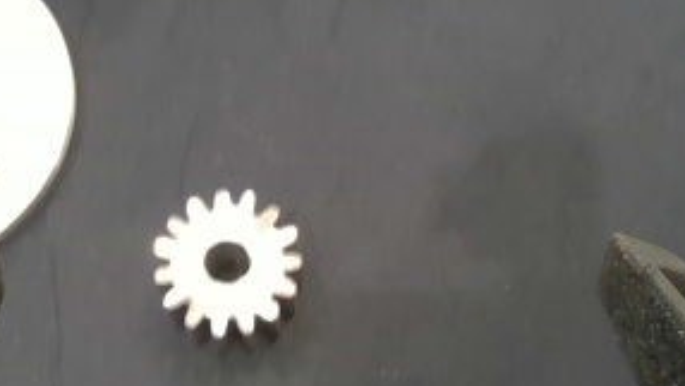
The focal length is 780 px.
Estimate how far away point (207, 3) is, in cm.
31.9
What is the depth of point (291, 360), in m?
0.283
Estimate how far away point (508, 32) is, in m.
0.306
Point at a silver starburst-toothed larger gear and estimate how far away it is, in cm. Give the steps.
Pixel: (231, 267)
Opposite edges: (156, 270), (301, 258)
Span in pixels = √((301 − 156)² + (270 − 258)²) = 145 px
Physical span ≈ 4.9 cm
Distance = focal length × physical span ÷ span in pixels = 780 × 4.9 ÷ 145 = 26.4 cm
